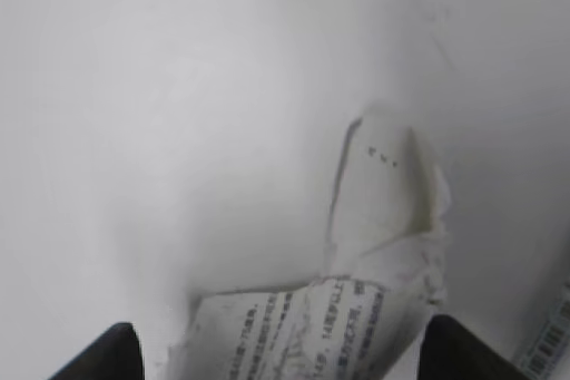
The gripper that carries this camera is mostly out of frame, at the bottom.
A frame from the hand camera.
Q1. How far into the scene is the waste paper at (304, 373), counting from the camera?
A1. 4.2 inches

